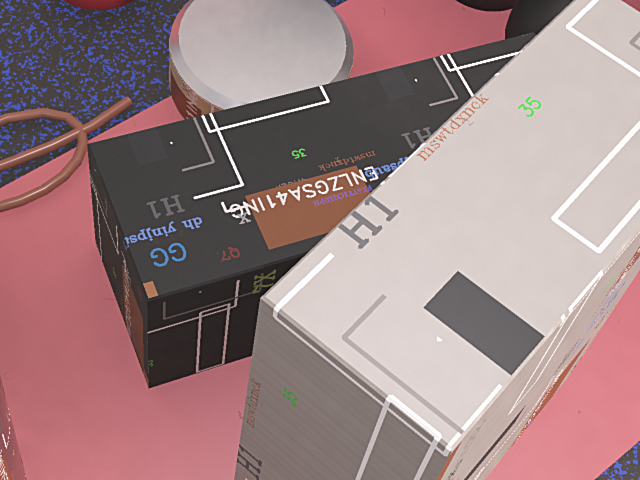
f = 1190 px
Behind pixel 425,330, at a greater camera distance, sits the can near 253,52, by 0.249 m.
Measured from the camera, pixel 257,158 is 0.460 m away.
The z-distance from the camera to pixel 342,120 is 0.474 m.
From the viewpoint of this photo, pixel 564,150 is 0.325 m away.
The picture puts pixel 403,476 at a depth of 0.301 m.
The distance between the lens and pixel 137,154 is 0.454 m.
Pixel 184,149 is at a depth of 0.458 m.
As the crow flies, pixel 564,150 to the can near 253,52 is 0.243 m.
